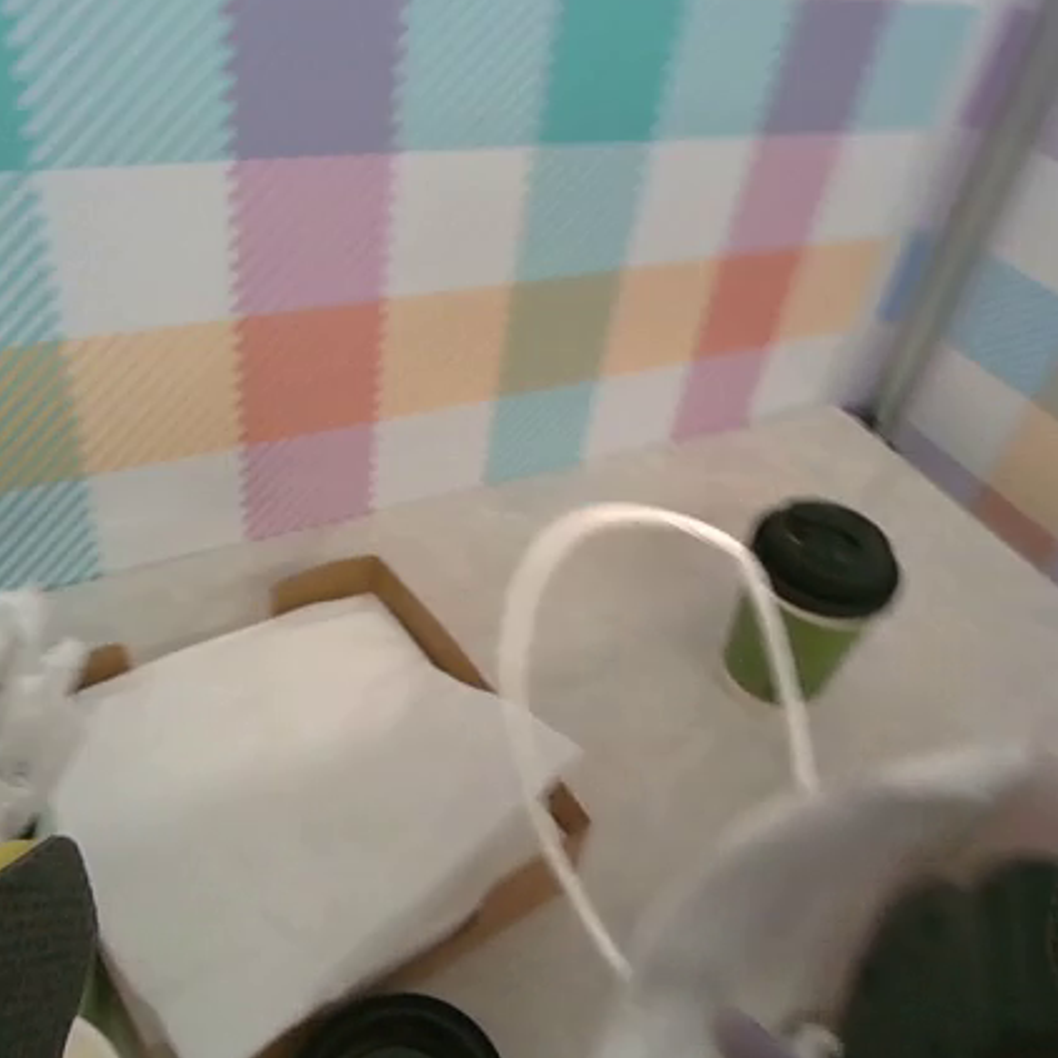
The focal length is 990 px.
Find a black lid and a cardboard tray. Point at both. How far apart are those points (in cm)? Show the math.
Black lid: pixel (826, 557), depth ≈ 54.2 cm
Cardboard tray: pixel (347, 577), depth ≈ 56.8 cm
Offset in the image plane ≈ 26.9 cm
Depth offset = 56.8 - 54.2 = 2.6 cm
Straight-line distance = √(offset in the image plane² + depth offset²) = √(26.9² + 2.6²) = 27.0 cm
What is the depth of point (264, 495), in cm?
62.4
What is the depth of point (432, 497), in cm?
70.9
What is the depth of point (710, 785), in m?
0.563
